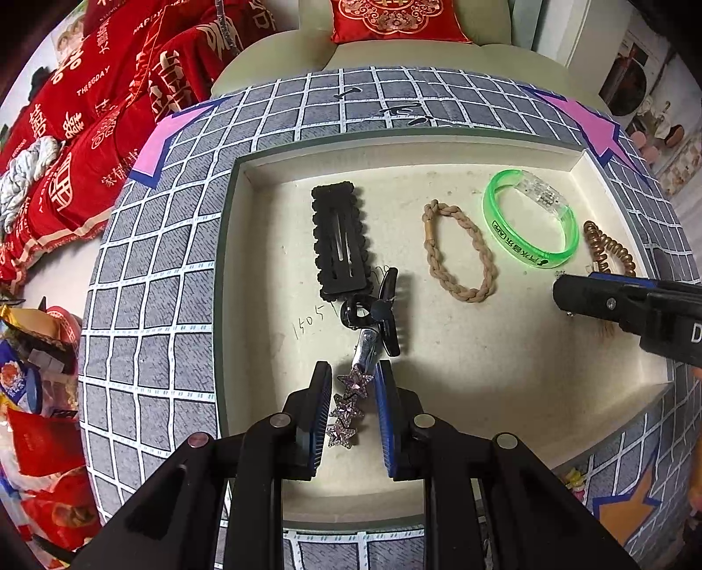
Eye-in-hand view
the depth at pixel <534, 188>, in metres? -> 0.157
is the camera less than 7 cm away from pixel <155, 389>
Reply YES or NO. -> NO
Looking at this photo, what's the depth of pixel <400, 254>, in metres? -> 0.153
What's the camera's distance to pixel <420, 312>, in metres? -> 0.142
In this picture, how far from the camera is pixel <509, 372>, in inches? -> 5.0
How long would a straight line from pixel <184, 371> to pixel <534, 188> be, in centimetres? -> 27.4
